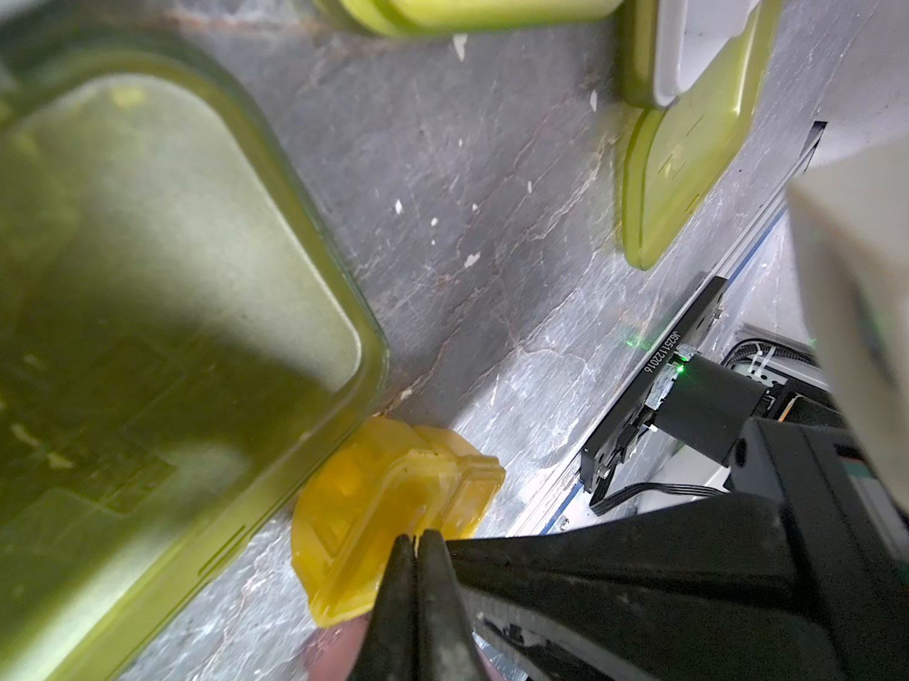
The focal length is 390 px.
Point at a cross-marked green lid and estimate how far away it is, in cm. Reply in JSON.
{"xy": [122, 350], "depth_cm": 5.8}
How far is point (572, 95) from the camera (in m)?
0.108
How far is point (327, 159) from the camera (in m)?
0.070
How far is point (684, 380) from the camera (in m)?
0.286
